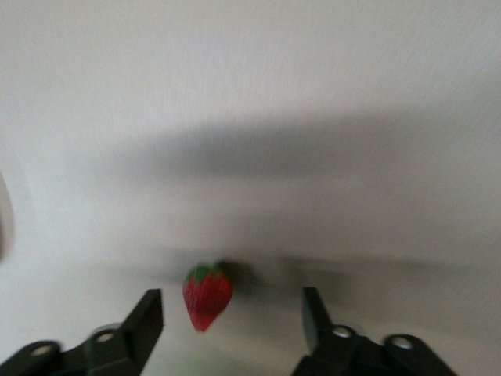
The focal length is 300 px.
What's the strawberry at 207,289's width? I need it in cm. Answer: 3.1 centimeters wide.
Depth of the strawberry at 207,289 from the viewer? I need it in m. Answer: Around 0.185 meters.
